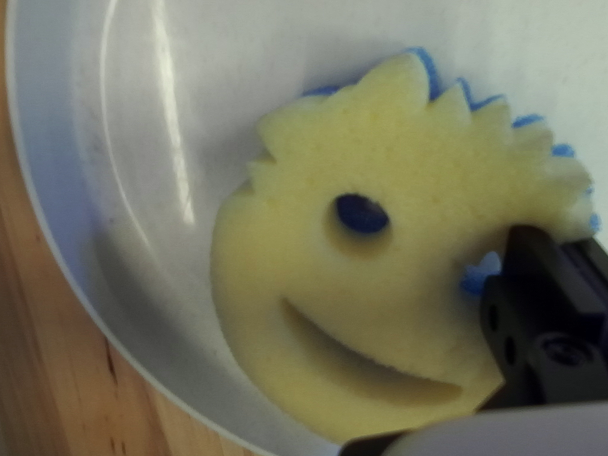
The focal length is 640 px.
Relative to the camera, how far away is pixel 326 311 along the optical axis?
0.547 ft

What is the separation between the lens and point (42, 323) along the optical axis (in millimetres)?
227

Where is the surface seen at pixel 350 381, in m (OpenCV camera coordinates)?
(0.012, 0.042, 0.172)

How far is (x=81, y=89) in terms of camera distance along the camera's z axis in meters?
0.188

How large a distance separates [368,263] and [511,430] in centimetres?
8.7

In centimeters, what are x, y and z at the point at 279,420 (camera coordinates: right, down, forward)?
(-0.9, 6.8, 22.2)

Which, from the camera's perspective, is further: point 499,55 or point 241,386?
point 241,386

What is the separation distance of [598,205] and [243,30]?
0.118 meters

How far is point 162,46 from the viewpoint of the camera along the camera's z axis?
186 millimetres

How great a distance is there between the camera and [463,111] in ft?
0.481

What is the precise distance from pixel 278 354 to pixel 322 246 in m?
0.033

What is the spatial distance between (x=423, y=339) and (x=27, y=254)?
13.7 cm

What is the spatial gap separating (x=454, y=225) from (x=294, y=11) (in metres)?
0.076

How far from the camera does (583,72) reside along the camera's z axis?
0.185 m

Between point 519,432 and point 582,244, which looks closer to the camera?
point 519,432

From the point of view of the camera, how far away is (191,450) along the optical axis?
24.6cm

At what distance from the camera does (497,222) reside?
15.2 cm

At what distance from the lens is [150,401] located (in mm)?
238

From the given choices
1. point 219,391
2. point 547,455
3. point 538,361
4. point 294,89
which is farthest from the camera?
point 219,391

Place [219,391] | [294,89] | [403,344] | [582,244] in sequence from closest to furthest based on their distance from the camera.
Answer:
[582,244] < [403,344] < [294,89] < [219,391]

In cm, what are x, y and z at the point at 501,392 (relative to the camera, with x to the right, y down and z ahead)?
(3.4, 2.8, 11.0)

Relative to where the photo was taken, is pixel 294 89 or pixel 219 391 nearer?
pixel 294 89

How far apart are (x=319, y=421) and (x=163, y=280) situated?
0.240 ft
